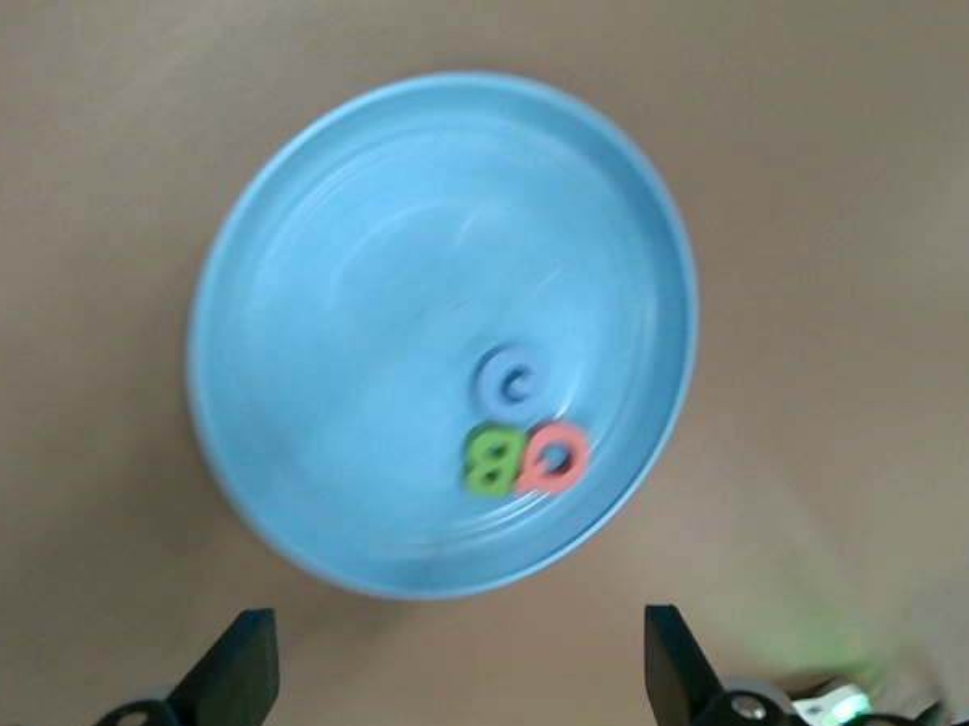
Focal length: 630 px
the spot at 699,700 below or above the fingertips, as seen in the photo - Below.
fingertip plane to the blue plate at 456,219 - 8.9 cm.
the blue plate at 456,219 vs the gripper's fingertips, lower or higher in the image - Higher.
